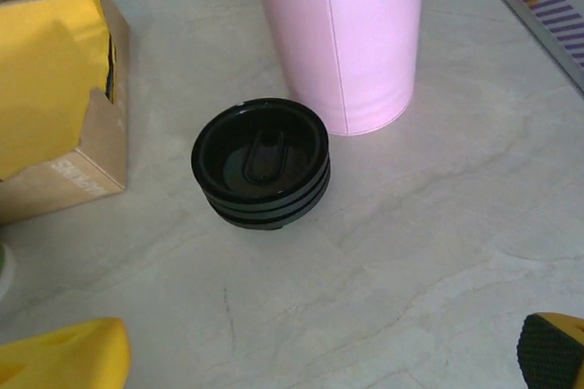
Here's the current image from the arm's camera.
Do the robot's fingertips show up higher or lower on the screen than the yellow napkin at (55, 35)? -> In the picture, the robot's fingertips appear lower than the yellow napkin at (55, 35).
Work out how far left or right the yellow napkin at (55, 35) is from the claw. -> The sideways correction needed to align the end effector with the yellow napkin at (55, 35) is 0.240 m left.
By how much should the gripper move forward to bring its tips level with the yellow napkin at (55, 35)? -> The gripper's remaining advance to be level with the yellow napkin at (55, 35) is 0.309 m.
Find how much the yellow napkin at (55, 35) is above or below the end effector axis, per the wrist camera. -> The gripper-frame vertical offset from the gripper line to the yellow napkin at (55, 35) comes out to 0.039 m up.
